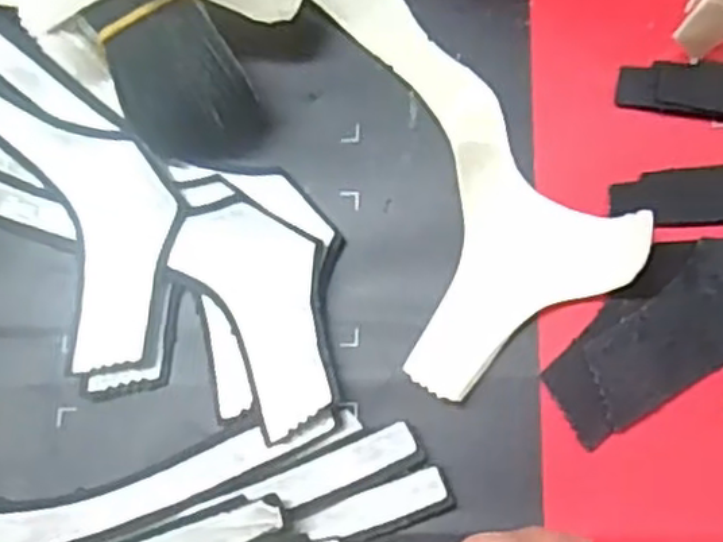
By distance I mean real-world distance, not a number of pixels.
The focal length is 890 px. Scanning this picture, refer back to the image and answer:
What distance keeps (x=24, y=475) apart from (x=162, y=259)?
8.4 centimetres

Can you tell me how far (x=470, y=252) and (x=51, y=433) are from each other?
151 millimetres

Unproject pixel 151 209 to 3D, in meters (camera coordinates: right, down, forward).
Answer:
(-0.068, -0.019, 0.305)

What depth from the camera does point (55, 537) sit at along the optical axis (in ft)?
0.923

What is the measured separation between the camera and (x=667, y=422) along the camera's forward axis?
27.0cm

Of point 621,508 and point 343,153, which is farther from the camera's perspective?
point 343,153

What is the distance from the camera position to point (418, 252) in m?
0.297

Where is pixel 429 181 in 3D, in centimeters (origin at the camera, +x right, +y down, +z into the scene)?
(2.4, -2.9, 30.0)

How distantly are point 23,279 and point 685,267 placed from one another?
0.221 metres

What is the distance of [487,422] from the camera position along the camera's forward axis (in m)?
0.280

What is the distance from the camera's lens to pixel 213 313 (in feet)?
0.979

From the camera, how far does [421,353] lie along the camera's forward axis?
0.287 metres

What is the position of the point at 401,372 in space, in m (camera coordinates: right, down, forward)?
(0.014, 0.034, 0.288)

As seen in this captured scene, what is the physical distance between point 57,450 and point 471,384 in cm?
13.9

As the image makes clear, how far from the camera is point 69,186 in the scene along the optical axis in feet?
1.022

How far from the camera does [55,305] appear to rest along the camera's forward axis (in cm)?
31.2

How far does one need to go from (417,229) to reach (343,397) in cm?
6.0

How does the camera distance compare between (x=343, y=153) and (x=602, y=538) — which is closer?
(x=602, y=538)

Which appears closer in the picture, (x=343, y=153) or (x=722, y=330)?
(x=722, y=330)

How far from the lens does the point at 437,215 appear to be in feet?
0.974

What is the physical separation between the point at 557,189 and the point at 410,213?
4.9 centimetres
